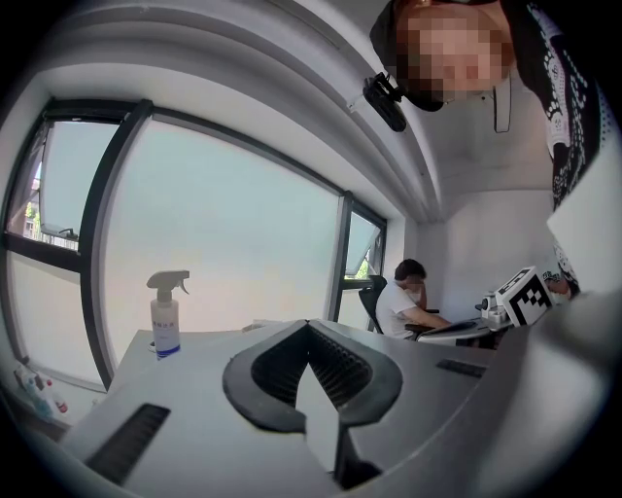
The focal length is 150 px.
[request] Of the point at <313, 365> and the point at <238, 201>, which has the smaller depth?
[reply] The point at <313, 365> is the nearer one.
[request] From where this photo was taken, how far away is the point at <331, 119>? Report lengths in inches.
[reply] 30.5 inches from the camera.
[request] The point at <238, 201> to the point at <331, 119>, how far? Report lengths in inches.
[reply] roughly 32.2 inches
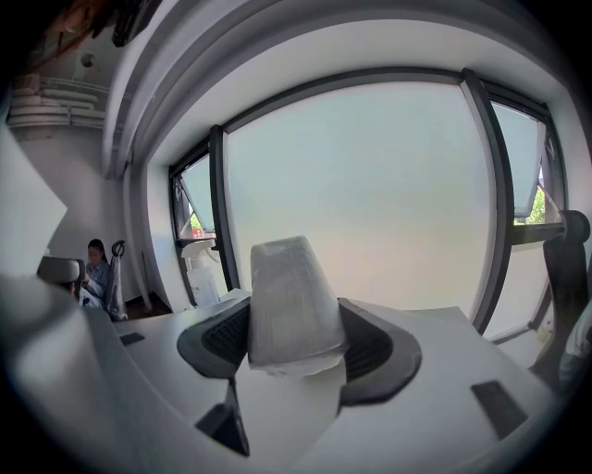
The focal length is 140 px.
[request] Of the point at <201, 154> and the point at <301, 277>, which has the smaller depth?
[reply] The point at <301, 277> is the nearer one.
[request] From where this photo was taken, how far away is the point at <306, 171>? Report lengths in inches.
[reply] 27.4 inches from the camera.
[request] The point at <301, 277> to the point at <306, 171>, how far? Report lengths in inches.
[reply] roughly 27.9 inches
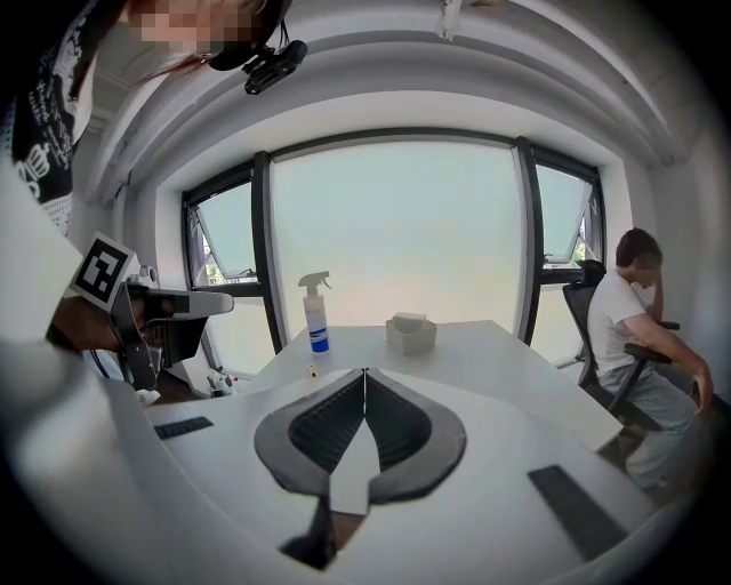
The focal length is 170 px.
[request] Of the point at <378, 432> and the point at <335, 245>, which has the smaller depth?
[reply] The point at <378, 432> is the nearer one.
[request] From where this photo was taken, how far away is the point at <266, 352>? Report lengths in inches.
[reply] 47.5 inches from the camera.
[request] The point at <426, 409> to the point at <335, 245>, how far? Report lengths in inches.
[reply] roughly 39.7 inches
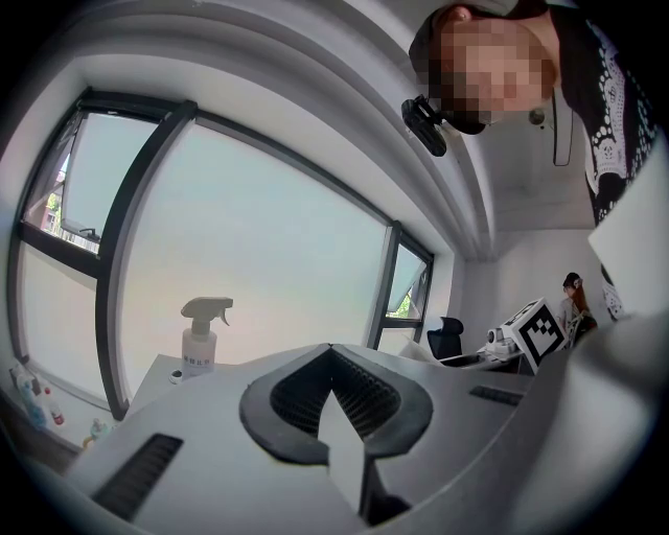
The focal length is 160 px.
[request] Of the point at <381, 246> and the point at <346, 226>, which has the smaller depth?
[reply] The point at <346, 226> is the nearer one.
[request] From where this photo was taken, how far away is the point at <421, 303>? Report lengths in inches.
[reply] 66.2 inches from the camera.
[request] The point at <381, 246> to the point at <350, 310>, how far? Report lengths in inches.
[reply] roughly 23.8 inches
